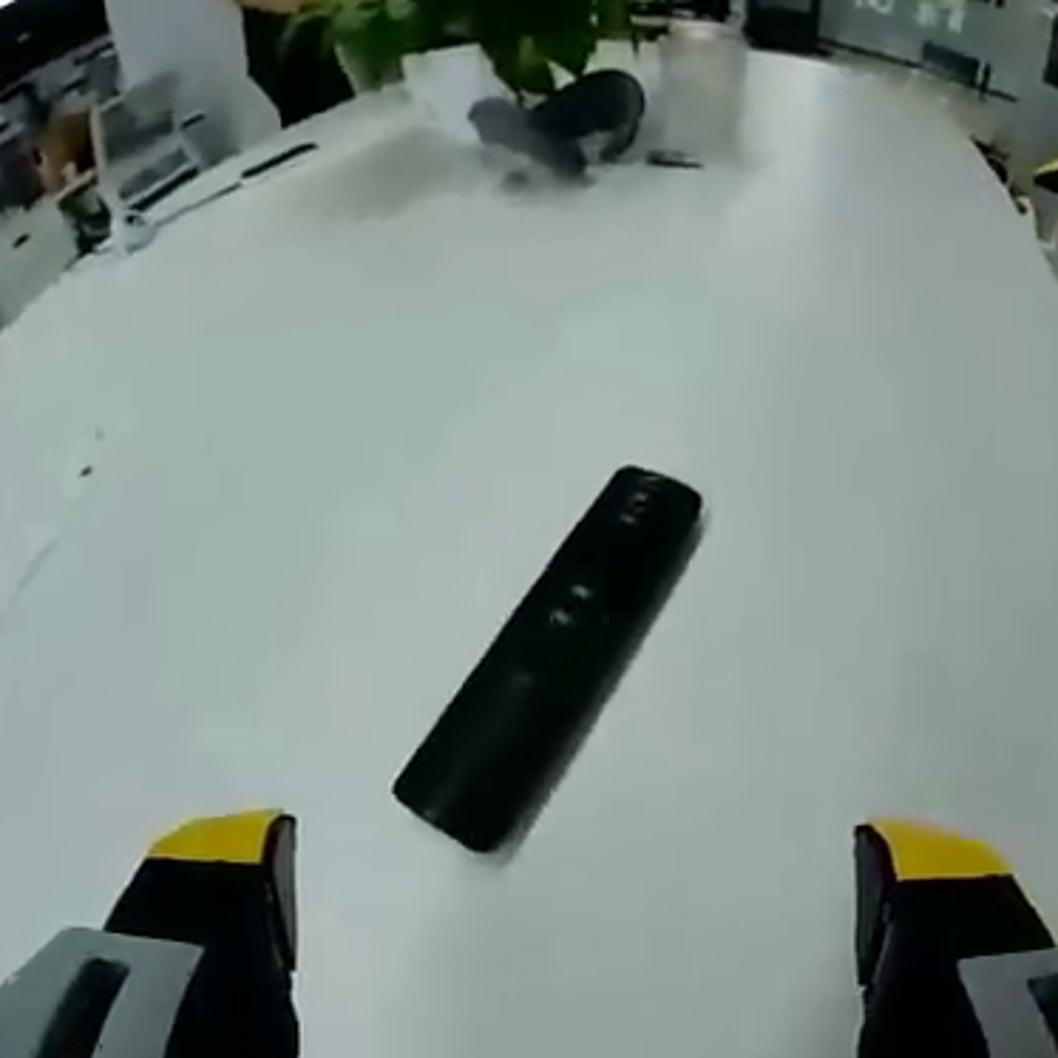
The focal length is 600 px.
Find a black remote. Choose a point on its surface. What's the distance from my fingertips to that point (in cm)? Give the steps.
Where the fingertips would meet: at (574, 761), depth ≈ 12.4 cm
Black remote: at (506, 733), depth ≈ 17.6 cm
Ahead = object depth - fingertip depth = 17.6 - 12.4 = 5.2 cm
Right of the fingertips ≈ -2.2 cm
Down from the fingertips ≈ 1.2 cm
Distance = √(ahead² + right² + down²) = √(5.2² + (-2.2)² + 1.2²) = 5.8 cm
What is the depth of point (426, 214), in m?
0.438
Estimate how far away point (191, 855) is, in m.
0.074
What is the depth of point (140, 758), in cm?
17.9
